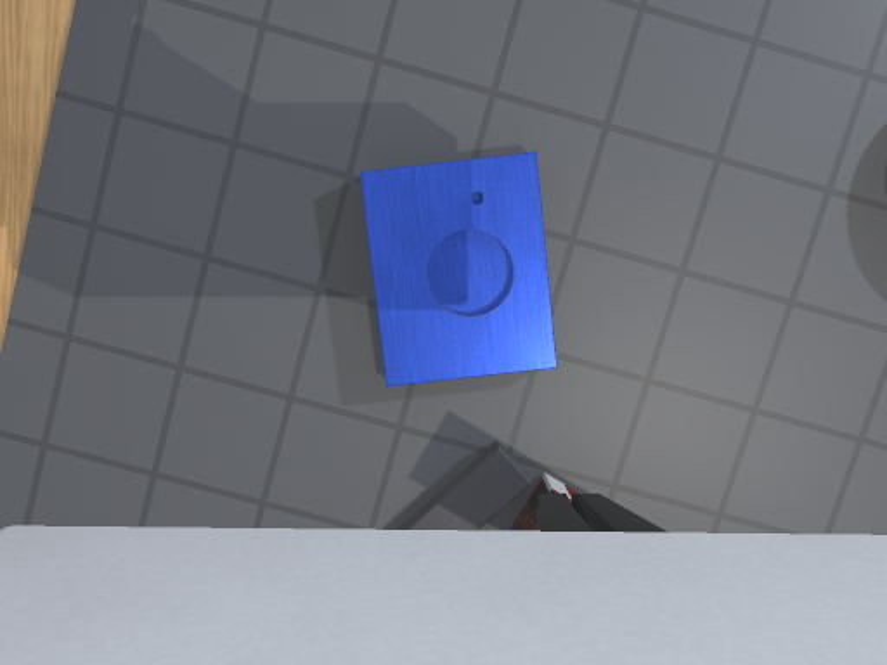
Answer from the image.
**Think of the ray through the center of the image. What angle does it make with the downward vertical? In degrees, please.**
7

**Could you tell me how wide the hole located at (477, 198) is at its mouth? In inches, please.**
0.2

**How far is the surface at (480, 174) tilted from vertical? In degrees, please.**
90

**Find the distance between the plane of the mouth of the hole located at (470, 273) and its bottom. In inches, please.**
0.2

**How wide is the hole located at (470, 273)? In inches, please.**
1.3

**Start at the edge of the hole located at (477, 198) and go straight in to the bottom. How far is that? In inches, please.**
0.2

